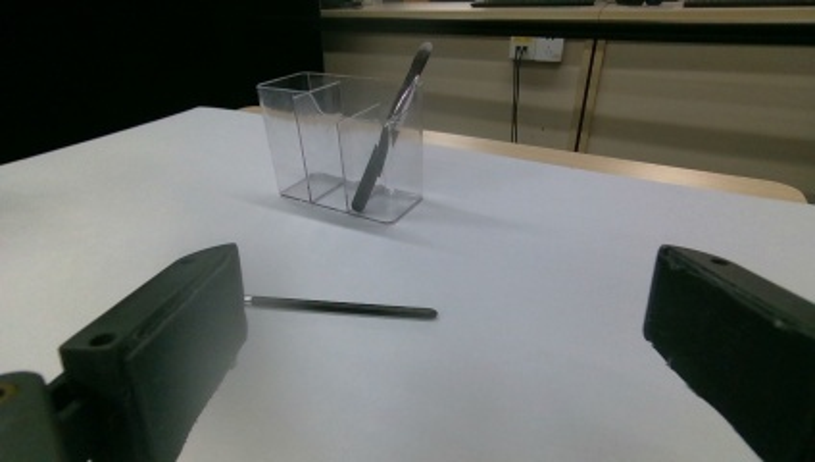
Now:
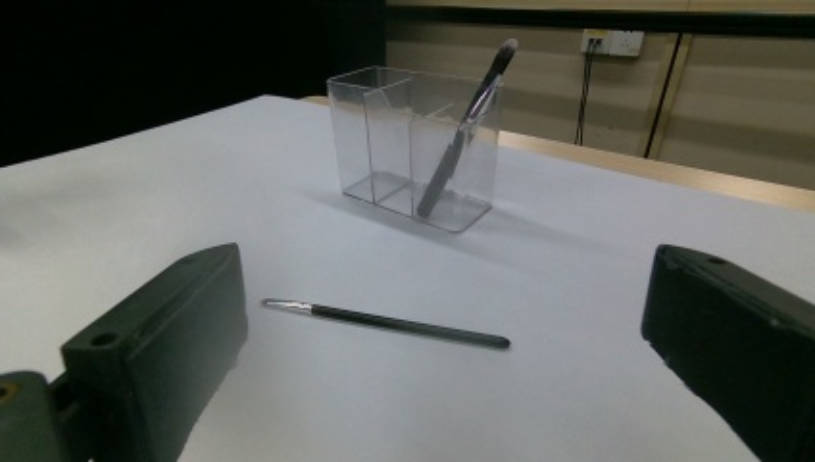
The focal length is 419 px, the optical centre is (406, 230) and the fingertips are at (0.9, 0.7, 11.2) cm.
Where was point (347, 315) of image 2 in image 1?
[292, 303]
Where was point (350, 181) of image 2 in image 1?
[287, 184]
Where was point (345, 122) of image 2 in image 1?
[277, 125]
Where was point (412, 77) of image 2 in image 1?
[339, 81]
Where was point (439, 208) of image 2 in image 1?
[372, 203]
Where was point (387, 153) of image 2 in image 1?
[319, 154]
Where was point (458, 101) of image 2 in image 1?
[384, 102]
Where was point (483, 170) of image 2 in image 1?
[410, 165]
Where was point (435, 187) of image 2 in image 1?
[366, 183]
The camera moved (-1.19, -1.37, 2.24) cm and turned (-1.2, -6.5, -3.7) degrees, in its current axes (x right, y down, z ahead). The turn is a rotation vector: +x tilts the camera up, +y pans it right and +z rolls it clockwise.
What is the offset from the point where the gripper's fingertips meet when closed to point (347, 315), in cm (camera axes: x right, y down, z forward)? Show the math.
In image 1: (292, 303)
Lens distortion: small
With the camera's turn undone = (292, 303) rotated by (1.2, 6.5, 3.7) degrees = (338, 287)
Disparity in y = 287 − 315 = -28 px
Pixels from centre = 287 − 230 = 57 px
Depth = (focal length × move down − pixels from centre × move ahead) / disparity = (419 × (-1.37) − 57 × 2.24) / (-28) = (-574.03 − 127.68) / (-28) = -701.71 / (-28) = 25.1 cm
Right of the camera = (x − centre x) × depth / focal length = (347 − 406) × 25.1 / 419 = -3.5 cm
Down from the camera = (y − centre y) × depth / focal length = (315 − 230) × 25.1 / 419 = 5.1 cm
Offset = (right, down, depth) − fingertips = (-3.5, 5.1, 25.1) − (0.9, 0.7, 11.2) = (-4.4, 4.4, 13.9) cm
Between the fingers? no
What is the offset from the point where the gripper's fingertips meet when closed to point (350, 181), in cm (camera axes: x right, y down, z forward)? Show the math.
In image 1: (287, 184)
Lens distortion: small, but there's too little parallax to triangulate reliably
Estimated depth ≈ 36.3 cm
Right of the camera = (x − centre x) × depth / focal length = (350 − 406) × 36.3 / 419 = -4.9 cm
Down from the camera = (y − centre y) × depth / focal length = (181 − 230) × 36.3 / 419 = -4.2 cm
Offset = (right, down, depth) − fingertips = (-4.9, -4.2, 36.3) − (0.9, 0.7, 11.2) = (-5.8, -4.9, 25.1) cm
Between the fingers? no
